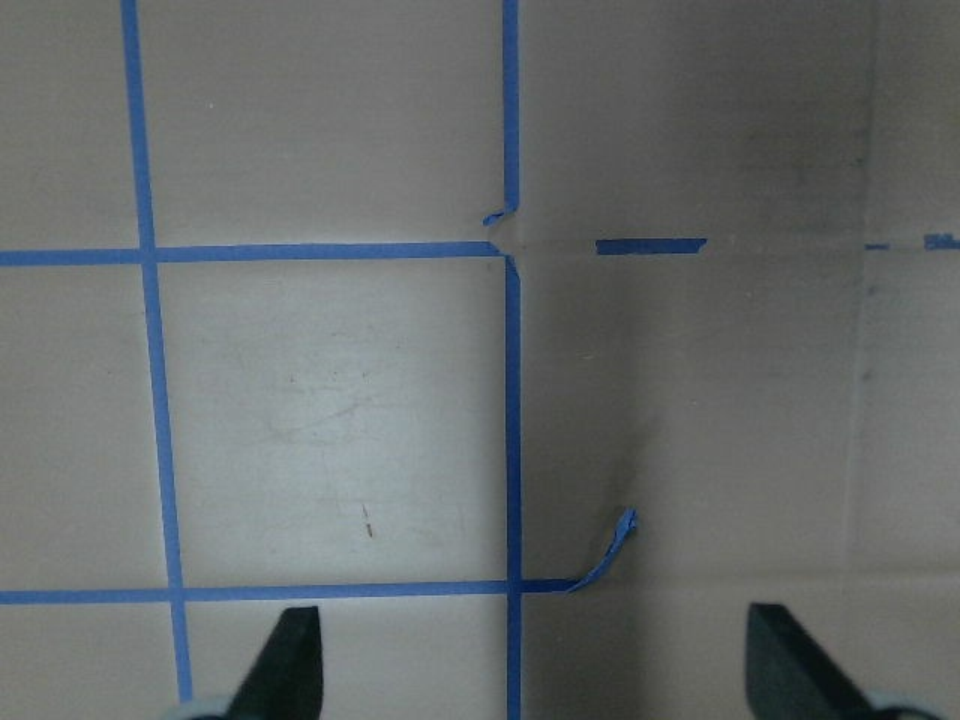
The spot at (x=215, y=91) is 0.0 centimeters above the work surface.
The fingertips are 32.2 centimeters off the work surface.
